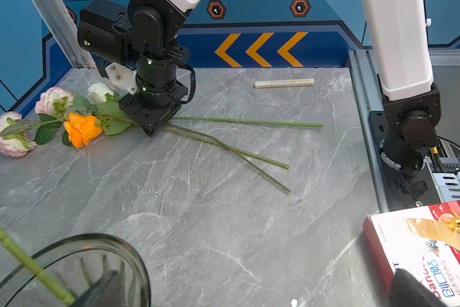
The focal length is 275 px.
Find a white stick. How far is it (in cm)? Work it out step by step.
Pixel: (283, 83)
Edge pixels: (253, 85), (314, 82)
Apparent span = sqrt((314 - 253)^2 + (85 - 82)^2) = 61 px
True span: about 13.4 cm
Distance = focal length * true span / apparent span = 275 * 13.4 / 61 = 60.4 cm
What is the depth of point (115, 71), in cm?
47.0
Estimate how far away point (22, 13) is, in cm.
63.0
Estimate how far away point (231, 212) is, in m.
0.416
